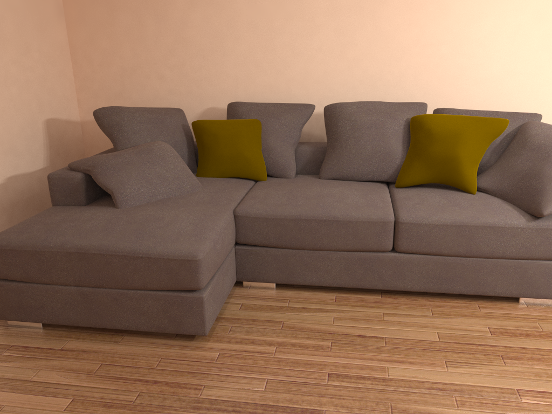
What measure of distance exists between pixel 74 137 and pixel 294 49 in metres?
2.19

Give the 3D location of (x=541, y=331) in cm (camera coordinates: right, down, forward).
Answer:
(146, 68, 262)

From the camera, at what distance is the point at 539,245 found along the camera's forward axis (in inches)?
108

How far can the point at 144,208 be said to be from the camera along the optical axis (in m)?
2.92

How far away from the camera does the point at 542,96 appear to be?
3829 millimetres

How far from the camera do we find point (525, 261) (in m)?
2.80

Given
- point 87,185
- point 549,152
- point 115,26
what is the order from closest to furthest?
point 549,152 → point 87,185 → point 115,26

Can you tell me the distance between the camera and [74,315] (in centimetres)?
265

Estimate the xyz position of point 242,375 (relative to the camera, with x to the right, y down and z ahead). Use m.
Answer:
(-0.16, 0.82, 2.32)

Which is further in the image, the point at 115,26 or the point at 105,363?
the point at 115,26

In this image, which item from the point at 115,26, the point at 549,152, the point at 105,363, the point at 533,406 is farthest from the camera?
the point at 115,26

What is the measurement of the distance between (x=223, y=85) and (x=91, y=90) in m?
1.26

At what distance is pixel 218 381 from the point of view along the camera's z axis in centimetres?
228

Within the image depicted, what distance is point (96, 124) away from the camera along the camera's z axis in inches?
178

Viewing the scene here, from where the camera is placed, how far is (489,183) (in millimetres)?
3081

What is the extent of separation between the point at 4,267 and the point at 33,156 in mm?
1559

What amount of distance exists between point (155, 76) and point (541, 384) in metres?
3.69

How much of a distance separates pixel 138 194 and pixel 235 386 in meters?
1.37

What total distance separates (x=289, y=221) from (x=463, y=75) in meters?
2.06

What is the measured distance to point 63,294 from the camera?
262cm

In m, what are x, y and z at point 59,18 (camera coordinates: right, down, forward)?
(-1.90, -1.65, 4.18)

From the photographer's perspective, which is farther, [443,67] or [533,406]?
[443,67]

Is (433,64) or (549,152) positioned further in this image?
(433,64)
